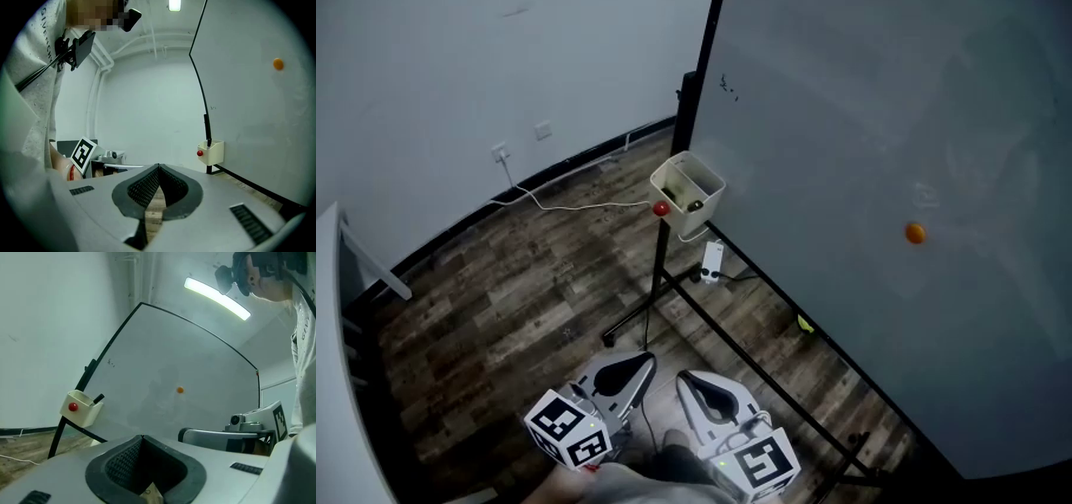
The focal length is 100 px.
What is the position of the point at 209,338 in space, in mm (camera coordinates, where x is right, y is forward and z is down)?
(409, 747, -316)

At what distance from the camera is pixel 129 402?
43.4 cm

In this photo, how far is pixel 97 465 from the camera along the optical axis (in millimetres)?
42

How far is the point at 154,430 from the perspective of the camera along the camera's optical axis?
42.1 centimetres

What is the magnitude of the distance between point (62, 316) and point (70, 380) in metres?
1.095

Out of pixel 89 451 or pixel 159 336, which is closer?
pixel 89 451

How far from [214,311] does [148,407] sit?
115.49 inches

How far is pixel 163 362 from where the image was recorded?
0.551 metres

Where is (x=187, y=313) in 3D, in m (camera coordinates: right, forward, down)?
(0.813, 2.407, -1.713)

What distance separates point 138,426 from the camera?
0.407 metres

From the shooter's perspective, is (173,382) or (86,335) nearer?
(173,382)

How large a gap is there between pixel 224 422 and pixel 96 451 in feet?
2.399

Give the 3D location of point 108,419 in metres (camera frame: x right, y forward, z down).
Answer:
(-0.219, 0.379, 0.182)

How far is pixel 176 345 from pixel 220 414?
1.683 ft

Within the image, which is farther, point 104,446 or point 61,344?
point 61,344

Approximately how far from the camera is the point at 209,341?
0.739 m

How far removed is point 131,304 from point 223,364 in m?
2.726

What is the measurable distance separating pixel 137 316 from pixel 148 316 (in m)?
0.073

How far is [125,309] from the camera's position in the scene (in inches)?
89.33

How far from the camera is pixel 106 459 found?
0.162 feet

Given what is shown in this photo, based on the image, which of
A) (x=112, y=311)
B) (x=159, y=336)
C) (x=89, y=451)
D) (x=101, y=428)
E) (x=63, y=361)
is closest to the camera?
(x=89, y=451)

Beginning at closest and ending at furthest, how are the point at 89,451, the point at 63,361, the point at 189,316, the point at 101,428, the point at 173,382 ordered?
1. the point at 89,451
2. the point at 101,428
3. the point at 173,382
4. the point at 63,361
5. the point at 189,316

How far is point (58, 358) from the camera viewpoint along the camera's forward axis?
0.999m
